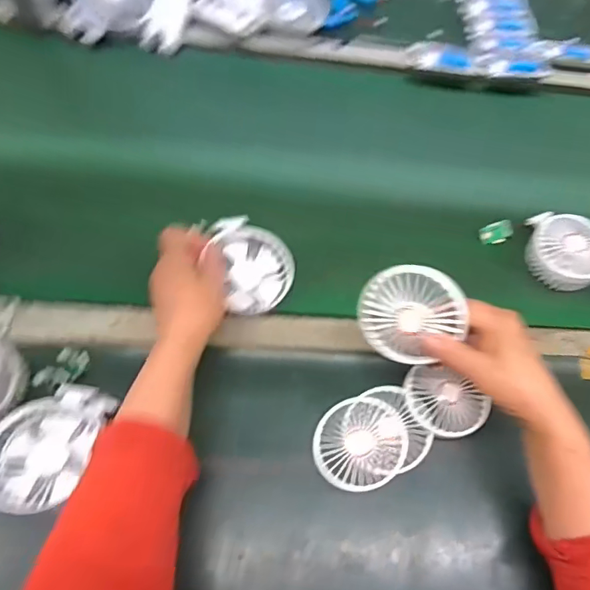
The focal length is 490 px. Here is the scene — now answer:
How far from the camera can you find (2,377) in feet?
1.58

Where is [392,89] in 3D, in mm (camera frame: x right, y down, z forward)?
(144, -281, 728)

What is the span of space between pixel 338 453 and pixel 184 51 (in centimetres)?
57.0

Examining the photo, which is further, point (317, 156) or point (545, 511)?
point (317, 156)

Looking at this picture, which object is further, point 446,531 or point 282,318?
point 282,318

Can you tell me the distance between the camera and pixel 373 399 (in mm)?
474

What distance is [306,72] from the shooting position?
72.3cm

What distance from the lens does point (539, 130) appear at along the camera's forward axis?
669 millimetres

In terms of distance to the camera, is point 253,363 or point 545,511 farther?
point 253,363

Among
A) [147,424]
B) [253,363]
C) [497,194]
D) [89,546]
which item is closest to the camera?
[89,546]

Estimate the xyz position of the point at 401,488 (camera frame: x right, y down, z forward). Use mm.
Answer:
(103, 188, 443)

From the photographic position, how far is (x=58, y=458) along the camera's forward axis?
0.44 m

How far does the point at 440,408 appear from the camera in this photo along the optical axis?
0.46 meters

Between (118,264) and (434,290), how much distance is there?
43.9cm

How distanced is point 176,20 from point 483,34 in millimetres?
420

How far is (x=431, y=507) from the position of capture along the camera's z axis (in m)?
0.43

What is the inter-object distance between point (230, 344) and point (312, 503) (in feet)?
0.62

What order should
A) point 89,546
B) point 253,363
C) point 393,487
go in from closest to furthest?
point 89,546
point 393,487
point 253,363

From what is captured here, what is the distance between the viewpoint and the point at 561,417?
1.122ft

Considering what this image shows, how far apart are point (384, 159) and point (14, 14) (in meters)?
0.50

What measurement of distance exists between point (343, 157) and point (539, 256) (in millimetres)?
327

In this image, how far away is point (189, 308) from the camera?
45.7cm

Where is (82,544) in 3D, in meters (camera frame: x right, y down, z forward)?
(-0.137, 0.166, 0.331)
